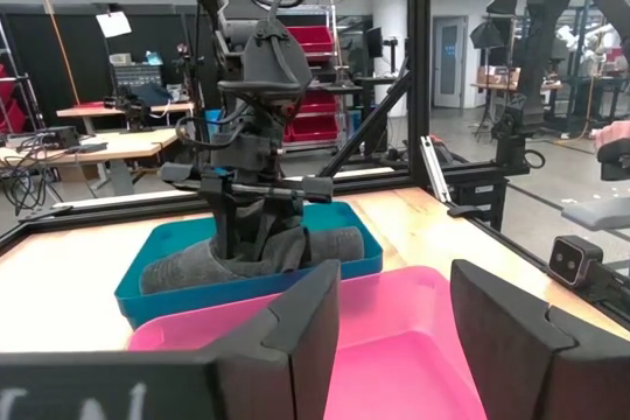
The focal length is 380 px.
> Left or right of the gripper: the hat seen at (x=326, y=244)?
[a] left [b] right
[a] left
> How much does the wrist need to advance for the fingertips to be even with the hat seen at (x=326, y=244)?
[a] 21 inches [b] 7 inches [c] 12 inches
[c] 12 inches
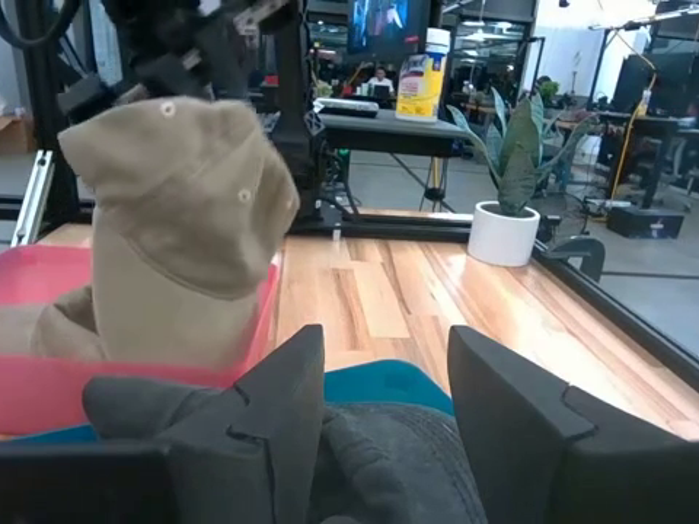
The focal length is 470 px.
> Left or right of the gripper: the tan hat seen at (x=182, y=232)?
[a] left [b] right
[a] left
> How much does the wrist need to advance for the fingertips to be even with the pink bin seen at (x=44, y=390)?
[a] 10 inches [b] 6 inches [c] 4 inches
[b] 6 inches
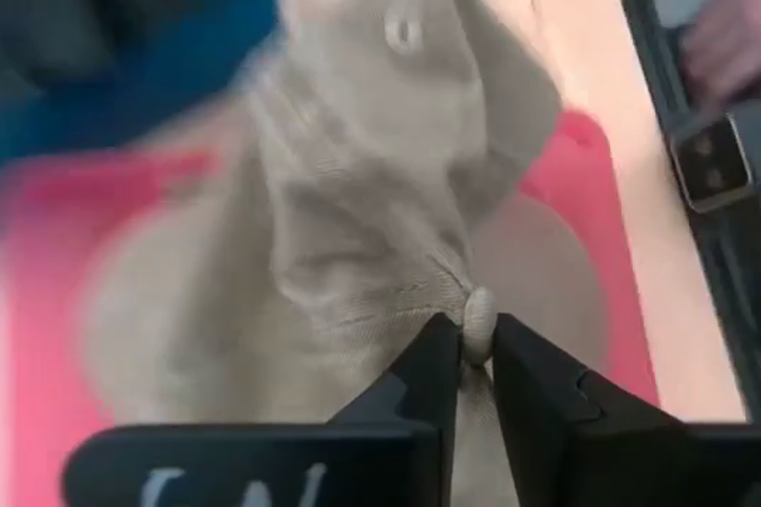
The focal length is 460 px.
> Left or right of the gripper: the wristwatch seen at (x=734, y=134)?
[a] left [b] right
[b] right
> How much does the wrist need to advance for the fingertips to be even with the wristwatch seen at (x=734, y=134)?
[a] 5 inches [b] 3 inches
[a] 5 inches
